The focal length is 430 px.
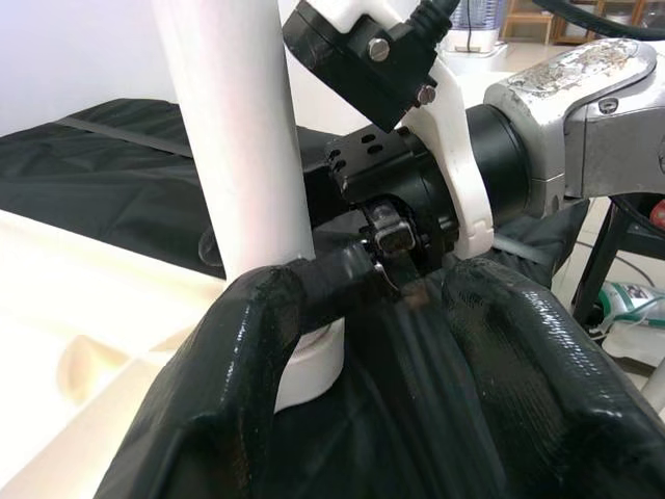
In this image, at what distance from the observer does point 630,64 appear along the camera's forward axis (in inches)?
5.99

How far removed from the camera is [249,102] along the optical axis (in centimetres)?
12.9

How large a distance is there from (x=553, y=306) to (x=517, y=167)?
10.4 cm

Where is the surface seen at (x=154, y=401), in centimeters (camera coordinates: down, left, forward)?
(2.3, 2.7, 6.2)

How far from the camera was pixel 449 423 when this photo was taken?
0.585 ft

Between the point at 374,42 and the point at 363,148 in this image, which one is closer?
the point at 374,42

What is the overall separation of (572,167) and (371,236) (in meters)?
0.082

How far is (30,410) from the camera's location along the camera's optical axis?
0.182 meters

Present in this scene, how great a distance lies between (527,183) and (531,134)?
1.9 centimetres

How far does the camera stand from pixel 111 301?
224 mm

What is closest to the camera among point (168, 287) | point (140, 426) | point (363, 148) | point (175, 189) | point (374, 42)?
point (140, 426)

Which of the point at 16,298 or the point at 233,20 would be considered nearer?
the point at 233,20

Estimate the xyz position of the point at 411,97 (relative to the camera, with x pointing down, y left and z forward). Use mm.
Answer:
(-43, -21, 125)

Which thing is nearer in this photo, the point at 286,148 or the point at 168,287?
the point at 286,148

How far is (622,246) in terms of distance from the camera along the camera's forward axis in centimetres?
91.0

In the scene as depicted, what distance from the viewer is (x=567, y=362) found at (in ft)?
0.199

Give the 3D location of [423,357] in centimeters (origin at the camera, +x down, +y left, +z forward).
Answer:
(5.3, -3.9, 20.6)

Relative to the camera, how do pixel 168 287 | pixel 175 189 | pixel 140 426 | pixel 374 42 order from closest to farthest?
pixel 140 426 → pixel 374 42 → pixel 168 287 → pixel 175 189

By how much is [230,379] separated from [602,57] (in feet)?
0.557

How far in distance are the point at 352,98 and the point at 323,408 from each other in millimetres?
131

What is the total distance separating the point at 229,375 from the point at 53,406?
16.9 cm

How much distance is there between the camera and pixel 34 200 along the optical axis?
35.3 cm

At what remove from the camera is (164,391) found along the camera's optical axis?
0.205 feet
